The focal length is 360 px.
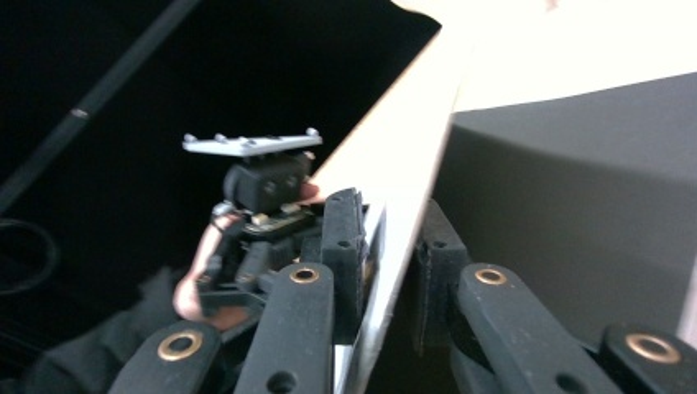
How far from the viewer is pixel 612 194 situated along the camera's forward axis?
0.183 meters

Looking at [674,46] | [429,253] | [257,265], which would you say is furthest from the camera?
[674,46]

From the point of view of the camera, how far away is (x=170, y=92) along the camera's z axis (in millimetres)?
634

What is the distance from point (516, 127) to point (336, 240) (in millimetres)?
241

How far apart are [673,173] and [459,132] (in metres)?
0.176

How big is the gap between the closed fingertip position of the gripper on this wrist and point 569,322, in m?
0.116

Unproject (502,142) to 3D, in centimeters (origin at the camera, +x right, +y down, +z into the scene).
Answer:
(11.9, -4.2, 27.6)

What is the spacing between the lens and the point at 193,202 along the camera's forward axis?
691 mm

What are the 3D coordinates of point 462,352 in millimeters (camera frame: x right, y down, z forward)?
(24, 33, 76)

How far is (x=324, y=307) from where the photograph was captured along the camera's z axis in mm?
64

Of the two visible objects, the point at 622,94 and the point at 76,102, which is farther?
the point at 76,102

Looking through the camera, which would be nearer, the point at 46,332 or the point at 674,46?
the point at 674,46

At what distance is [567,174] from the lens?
0.695ft

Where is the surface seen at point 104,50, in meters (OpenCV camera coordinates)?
(-0.410, -0.247, 0.597)

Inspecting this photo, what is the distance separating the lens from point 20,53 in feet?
1.877

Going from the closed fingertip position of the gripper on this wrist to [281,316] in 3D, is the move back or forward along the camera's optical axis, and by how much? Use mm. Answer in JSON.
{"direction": "back", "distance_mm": 50}

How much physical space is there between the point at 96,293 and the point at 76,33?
46.4 centimetres

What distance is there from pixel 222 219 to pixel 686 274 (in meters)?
0.243

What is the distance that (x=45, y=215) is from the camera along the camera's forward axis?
2.059 ft

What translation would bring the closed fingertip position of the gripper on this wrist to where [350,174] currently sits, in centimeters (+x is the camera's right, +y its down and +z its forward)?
(-0.5, -3.4, 34.4)

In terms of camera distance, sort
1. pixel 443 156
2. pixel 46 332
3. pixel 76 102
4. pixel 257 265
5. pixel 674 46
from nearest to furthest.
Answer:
pixel 257 265
pixel 674 46
pixel 443 156
pixel 76 102
pixel 46 332

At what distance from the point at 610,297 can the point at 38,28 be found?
0.802m

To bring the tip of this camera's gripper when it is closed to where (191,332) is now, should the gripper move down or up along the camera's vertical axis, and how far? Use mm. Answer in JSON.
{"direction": "down", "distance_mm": 16}

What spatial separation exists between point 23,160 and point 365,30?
63.1 cm

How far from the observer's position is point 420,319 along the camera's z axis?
0.087 m

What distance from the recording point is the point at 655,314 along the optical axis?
140mm

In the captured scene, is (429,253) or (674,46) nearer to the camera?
(429,253)
